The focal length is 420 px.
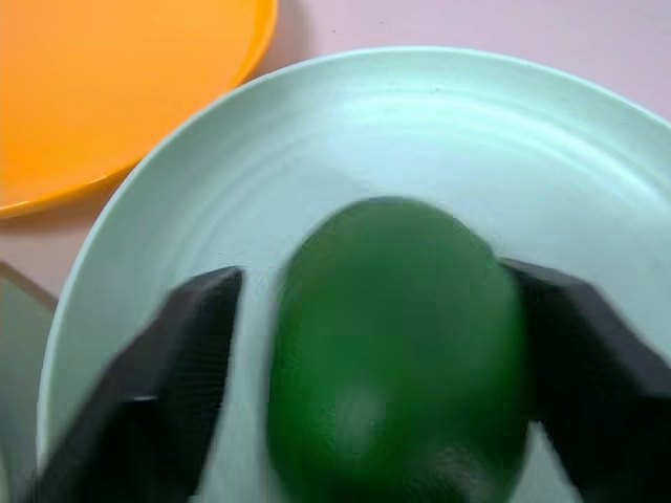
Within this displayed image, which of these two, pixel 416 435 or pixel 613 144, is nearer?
pixel 416 435

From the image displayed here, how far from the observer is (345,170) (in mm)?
145

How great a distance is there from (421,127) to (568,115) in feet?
0.180

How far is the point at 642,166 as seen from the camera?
0.142 meters

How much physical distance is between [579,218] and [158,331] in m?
0.136

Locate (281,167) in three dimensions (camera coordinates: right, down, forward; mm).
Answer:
(-17, -29, 142)

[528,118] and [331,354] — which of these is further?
[528,118]

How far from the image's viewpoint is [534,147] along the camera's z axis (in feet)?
0.501

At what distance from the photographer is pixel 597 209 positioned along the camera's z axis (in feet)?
0.462

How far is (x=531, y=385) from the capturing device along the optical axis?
79 mm

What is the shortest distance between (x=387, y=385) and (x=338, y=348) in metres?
0.010

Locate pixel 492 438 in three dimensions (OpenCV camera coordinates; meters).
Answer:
(0.027, 0.032, 0.069)

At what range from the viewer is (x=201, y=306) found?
0.074 m

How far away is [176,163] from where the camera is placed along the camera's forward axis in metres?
0.125

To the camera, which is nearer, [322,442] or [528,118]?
[322,442]

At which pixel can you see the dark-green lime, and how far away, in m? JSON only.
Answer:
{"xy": [398, 336], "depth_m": 0.071}

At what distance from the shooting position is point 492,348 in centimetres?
7.4

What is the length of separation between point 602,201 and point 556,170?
0.019m
